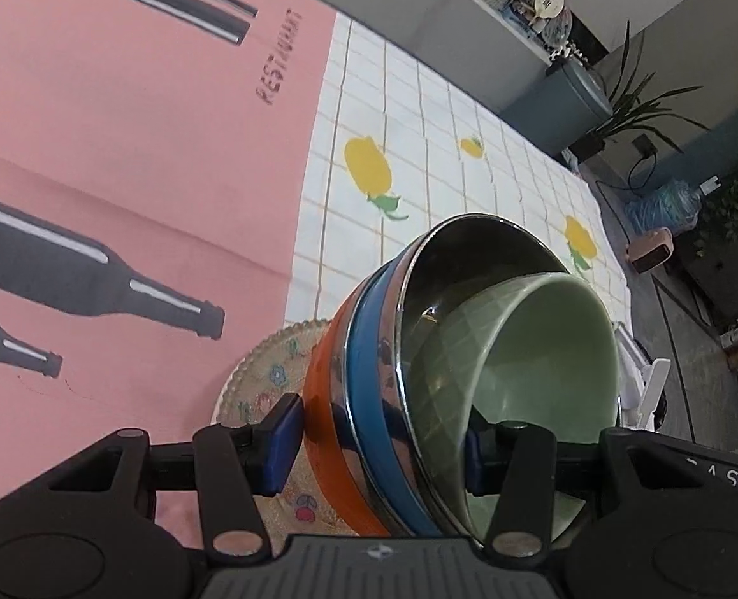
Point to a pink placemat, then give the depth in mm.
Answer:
(90, 122), 239 mm

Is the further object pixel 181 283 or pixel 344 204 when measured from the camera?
pixel 344 204

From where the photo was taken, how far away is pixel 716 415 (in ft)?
7.23

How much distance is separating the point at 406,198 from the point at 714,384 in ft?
9.86

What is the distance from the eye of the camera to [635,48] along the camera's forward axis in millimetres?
1575

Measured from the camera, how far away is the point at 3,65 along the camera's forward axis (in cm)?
20.8

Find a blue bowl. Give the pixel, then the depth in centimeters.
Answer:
(371, 377), 12.6 centimeters

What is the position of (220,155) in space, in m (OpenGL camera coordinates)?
(-0.097, 0.094, -0.292)

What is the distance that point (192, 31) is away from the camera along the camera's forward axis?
1.054ft

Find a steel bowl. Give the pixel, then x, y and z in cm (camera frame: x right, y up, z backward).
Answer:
[466, 262], at (3.7, 1.4, -17.8)

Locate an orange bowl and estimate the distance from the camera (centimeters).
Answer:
[323, 408], 13.6 centimeters

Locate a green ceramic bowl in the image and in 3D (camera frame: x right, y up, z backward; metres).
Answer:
(543,358), at (0.072, -0.024, -0.186)

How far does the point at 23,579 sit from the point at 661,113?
86.29 inches

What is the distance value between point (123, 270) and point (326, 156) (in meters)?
0.19

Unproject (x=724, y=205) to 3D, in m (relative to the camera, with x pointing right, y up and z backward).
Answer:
(1.989, 0.519, -2.087)

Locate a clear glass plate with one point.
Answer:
(269,370)

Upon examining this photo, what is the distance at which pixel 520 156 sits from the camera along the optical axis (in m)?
0.60

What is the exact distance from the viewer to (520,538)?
61 mm

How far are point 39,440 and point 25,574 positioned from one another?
0.513 ft

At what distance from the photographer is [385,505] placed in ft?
0.39

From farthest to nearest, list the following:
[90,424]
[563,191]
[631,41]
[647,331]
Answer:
[647,331] → [631,41] → [563,191] → [90,424]

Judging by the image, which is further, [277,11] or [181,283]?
[277,11]

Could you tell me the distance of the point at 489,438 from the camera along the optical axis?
0.11 metres
